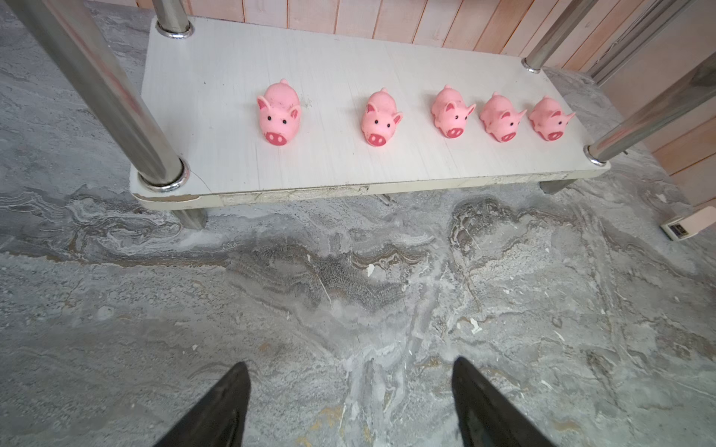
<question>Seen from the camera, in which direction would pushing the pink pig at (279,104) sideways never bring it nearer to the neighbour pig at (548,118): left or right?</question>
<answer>left</answer>
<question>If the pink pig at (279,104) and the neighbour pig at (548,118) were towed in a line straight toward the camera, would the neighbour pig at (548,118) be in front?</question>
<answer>no</answer>
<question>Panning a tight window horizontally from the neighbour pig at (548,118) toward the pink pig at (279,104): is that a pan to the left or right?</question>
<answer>left</answer>
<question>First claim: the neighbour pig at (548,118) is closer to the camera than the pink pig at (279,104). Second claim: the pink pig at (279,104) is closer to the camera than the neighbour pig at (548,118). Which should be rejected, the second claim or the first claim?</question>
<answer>the first claim</answer>
